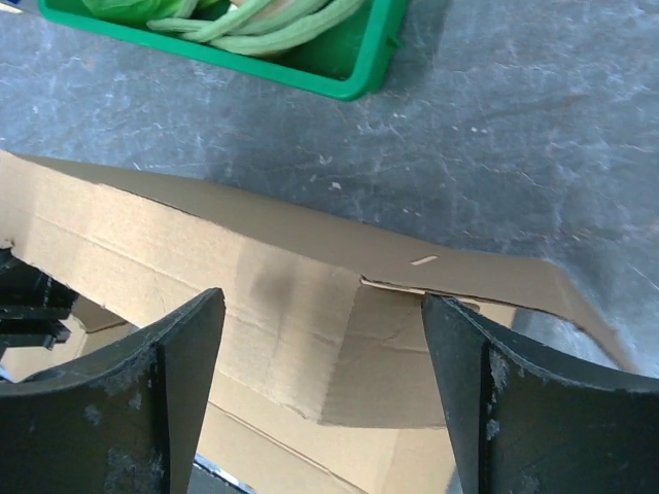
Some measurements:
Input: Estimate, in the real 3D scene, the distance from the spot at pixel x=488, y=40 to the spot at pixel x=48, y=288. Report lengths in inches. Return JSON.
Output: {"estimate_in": 14.2}
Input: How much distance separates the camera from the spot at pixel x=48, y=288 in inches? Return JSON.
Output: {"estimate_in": 11.4}
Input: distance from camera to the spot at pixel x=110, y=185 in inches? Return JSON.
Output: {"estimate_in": 8.2}
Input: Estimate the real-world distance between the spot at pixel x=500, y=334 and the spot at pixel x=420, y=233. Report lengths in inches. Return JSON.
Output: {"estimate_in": 8.9}
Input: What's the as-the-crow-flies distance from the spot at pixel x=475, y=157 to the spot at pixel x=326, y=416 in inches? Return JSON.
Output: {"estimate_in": 8.7}
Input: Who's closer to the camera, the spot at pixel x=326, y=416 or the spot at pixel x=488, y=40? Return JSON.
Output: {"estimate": "spot at pixel x=326, y=416"}
